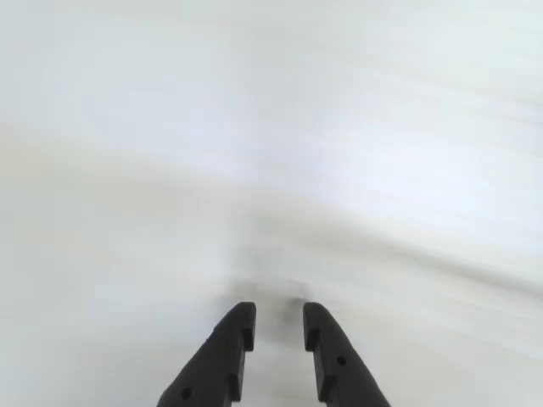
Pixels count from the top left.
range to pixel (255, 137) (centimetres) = 13
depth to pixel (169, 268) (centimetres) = 13
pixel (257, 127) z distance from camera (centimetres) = 13
